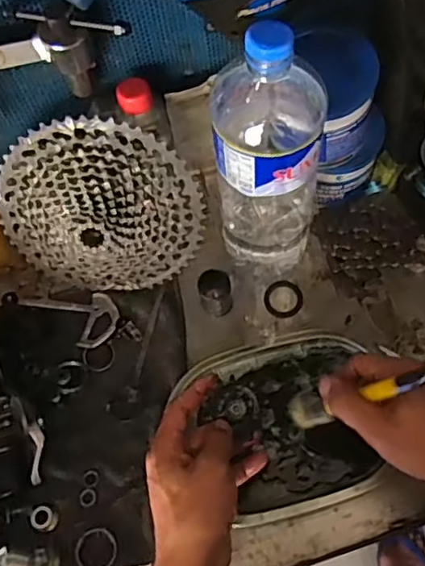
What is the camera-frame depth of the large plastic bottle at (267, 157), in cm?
51.3
